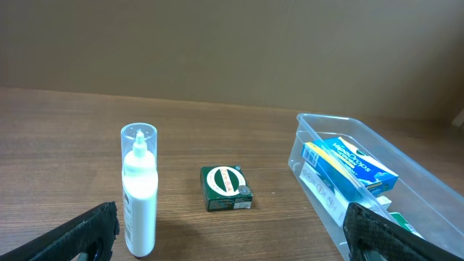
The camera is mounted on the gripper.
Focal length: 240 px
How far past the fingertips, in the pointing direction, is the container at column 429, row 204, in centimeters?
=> Close to 16.0 cm.
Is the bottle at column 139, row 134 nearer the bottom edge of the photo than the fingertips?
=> No.
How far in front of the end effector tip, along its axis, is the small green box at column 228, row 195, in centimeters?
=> Close to 17.2 cm.
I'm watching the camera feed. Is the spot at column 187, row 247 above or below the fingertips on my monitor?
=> In the image, the spot at column 187, row 247 is below the fingertips.
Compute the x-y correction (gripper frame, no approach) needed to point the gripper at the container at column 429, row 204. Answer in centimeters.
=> The gripper should go 25.5 cm right and 14.6 cm down.
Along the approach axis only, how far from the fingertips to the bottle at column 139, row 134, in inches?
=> 4.3 in.
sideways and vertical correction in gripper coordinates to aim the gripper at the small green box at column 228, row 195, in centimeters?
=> Move 0.7 cm left and 14.2 cm down.
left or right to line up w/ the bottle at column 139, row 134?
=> I'd say left.
